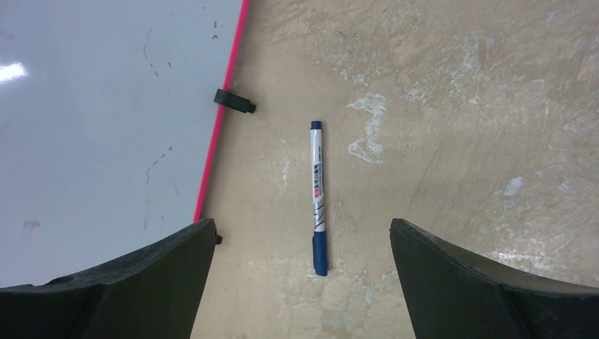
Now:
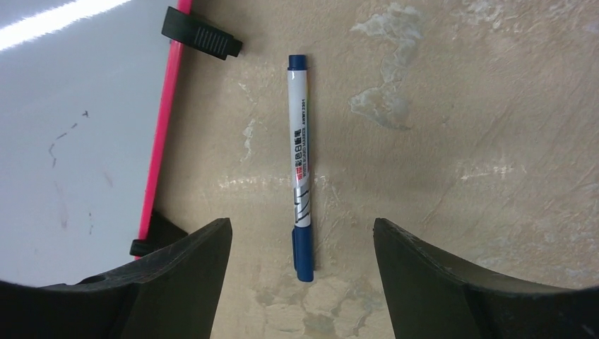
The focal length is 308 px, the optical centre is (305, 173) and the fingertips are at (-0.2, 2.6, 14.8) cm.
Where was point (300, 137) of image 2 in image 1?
[317, 169]
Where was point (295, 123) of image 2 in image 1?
[314, 160]
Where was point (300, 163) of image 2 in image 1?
[317, 186]
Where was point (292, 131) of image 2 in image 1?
[312, 165]
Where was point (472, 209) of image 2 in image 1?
[430, 213]
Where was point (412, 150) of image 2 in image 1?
[387, 175]
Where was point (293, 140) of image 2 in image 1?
[313, 171]
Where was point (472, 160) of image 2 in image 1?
[424, 179]
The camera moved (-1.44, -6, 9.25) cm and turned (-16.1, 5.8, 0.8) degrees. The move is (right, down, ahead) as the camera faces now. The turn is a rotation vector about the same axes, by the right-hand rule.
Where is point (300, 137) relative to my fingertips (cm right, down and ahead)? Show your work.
In image 1: (317, 169)
Lens distortion: small
Corrected for the turn = (317, 169) rotated by (16.1, -5.8, -0.8) degrees = (285, 80)
Shift in y = 80 - 137 = -57 px
Pixels from centre = 80 - 173 = -93 px
Depth = (focal length · move down - pixels from centre · move ahead) / shift = (308 · (-6) - (-93) · 9.25) / (-57) = (-1848 - (-860.25)) / (-57) = -987.75 / (-57) = 17.3 cm
Right of the camera = (x - centre x) · depth / focal length = (300 - 305) · 17.3 / 308 = -0.3 cm
Down from the camera = (y - centre y) · depth / focal length = (137 - 173) · 17.3 / 308 = -2.0 cm
Offset = (right, down, depth) - fingertips = (-0.3, -2.0, 17.3) - (-0.2, 2.6, 14.8) = (-0.1, -4.6, 2.5) cm
Between the fingers? no
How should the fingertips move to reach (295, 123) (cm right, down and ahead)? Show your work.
In image 1: (314, 160)
Lens distortion: small
Corrected for the turn = (314, 160) rotated by (16.1, -5.8, -0.8) degrees = (281, 70)
Shift in y = 70 - 123 = -53 px
Pixels from centre = 70 - 173 = -103 px
Depth = (focal length · move down - pixels from centre · move ahead) / shift = (308 · (-6) - (-103) · 9.25) / (-53) = (-1848 - (-952.75)) / (-53) = -895.25 / (-53) = 16.9 cm
Right of the camera = (x - centre x) · depth / focal length = (295 - 305) · 16.9 / 308 = -0.5 cm
Down from the camera = (y - centre y) · depth / focal length = (123 - 173) · 16.9 / 308 = -2.7 cm
Offset = (right, down, depth) - fingertips = (-0.5, -2.7, 16.9) - (-0.2, 2.6, 14.8) = (-0.3, -5.3, 2.1) cm
Between the fingers? no
